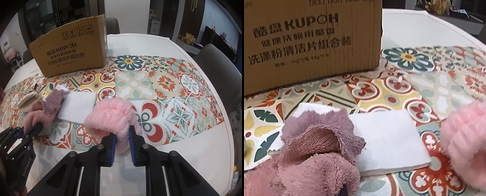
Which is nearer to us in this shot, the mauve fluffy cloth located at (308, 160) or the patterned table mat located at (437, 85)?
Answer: mauve fluffy cloth
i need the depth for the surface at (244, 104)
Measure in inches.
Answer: 9
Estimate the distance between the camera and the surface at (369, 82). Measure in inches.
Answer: 11
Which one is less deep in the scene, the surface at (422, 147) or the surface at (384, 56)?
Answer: surface at (422, 147)
